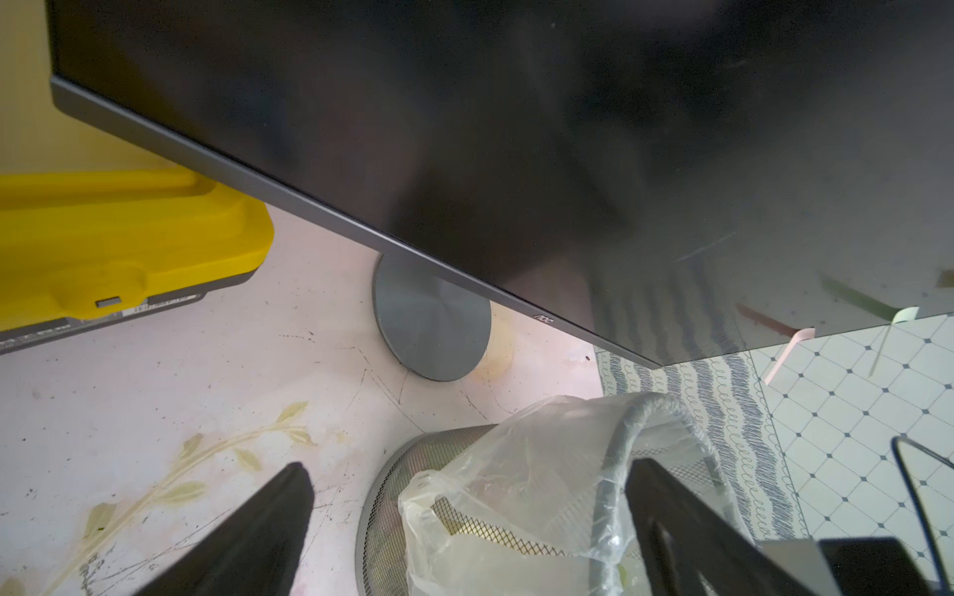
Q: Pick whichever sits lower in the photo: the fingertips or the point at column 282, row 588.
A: In the photo, the point at column 282, row 588 appears lower than the fingertips.
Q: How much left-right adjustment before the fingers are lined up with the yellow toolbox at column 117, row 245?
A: It's 14.6 centimeters to the left.
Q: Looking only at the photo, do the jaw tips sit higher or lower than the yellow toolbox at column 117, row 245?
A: In the photo, the jaw tips appear lower than the yellow toolbox at column 117, row 245.
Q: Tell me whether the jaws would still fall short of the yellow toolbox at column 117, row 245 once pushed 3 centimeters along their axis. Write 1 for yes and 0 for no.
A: 1
